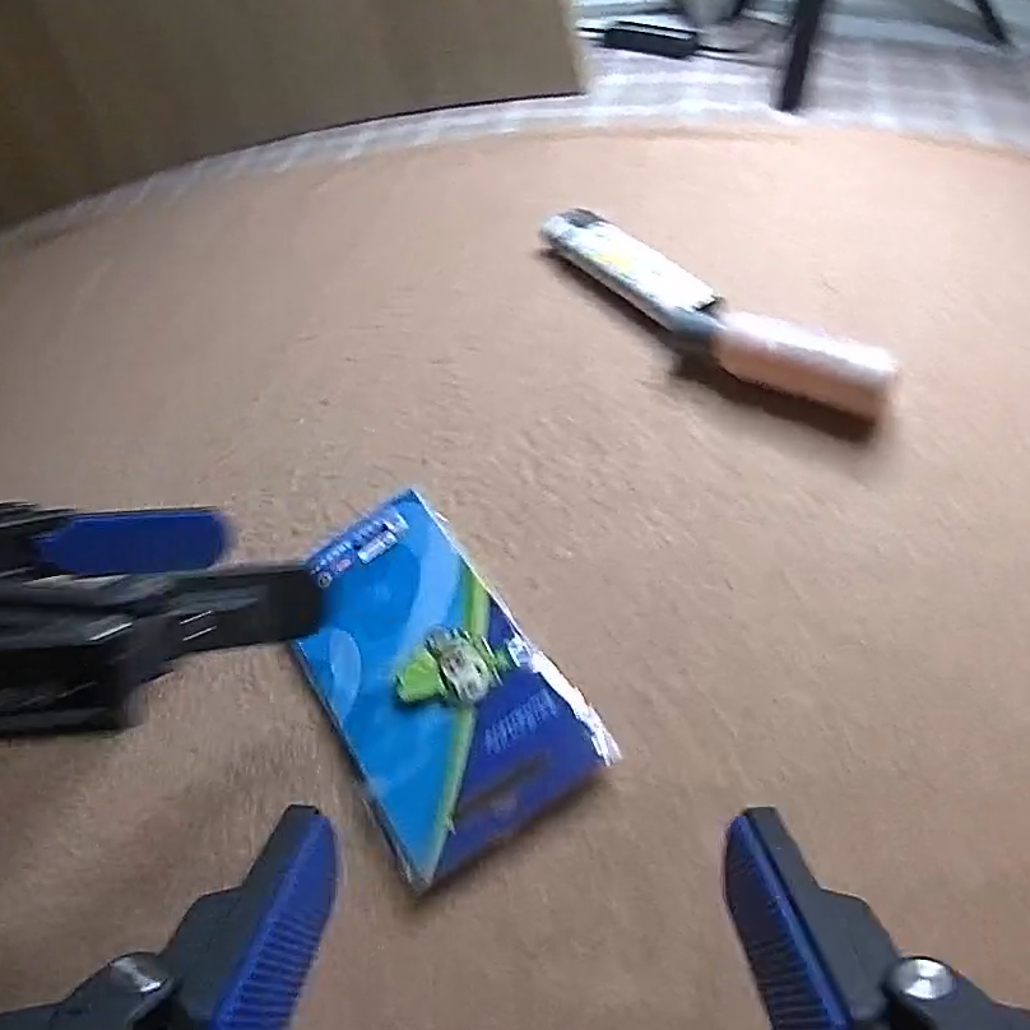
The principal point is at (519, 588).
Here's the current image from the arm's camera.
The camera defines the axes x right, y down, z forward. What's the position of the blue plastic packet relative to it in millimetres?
(-17, 29, 201)
